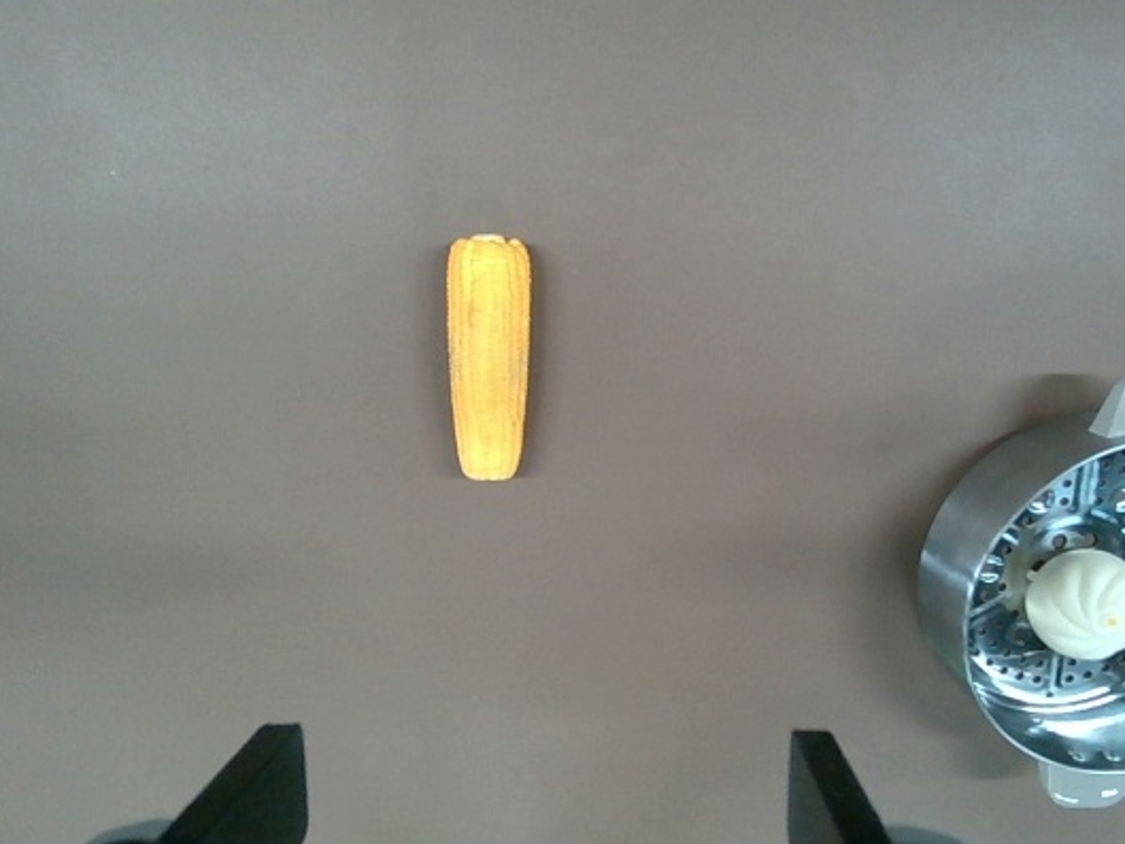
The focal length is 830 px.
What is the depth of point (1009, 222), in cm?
53.8
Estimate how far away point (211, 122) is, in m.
0.504
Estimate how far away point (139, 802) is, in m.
0.622
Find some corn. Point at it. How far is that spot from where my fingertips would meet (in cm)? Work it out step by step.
Where the fingertips would meet: at (555, 749), depth ≈ 16.4 cm
Corn: at (488, 266), depth ≈ 49.2 cm
Forward = object depth - fingertip depth = 49.2 - 16.4 = 32.8 cm
Right of the fingertips ≈ -6.2 cm
Down from the fingertips ≈ -16.9 cm
Distance = √(forward² + right² + down²) = √(32.8² + (-6.2)² + (-16.9)²) = 37.4 cm
